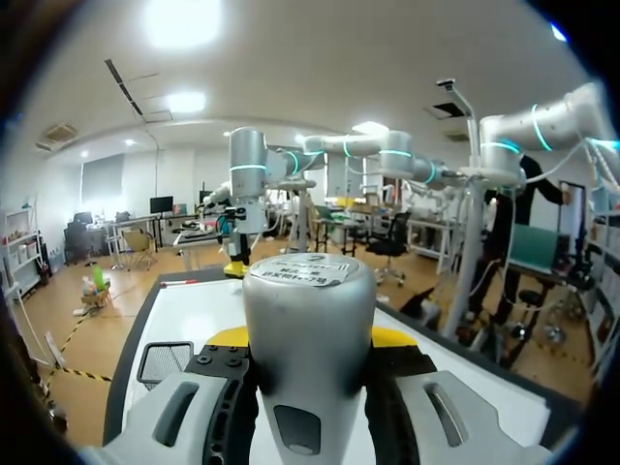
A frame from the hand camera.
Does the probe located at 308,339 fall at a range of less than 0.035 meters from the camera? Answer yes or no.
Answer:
no
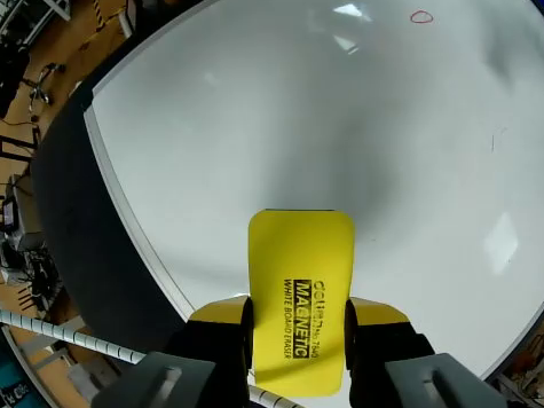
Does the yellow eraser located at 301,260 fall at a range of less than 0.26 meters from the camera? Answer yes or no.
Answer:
yes
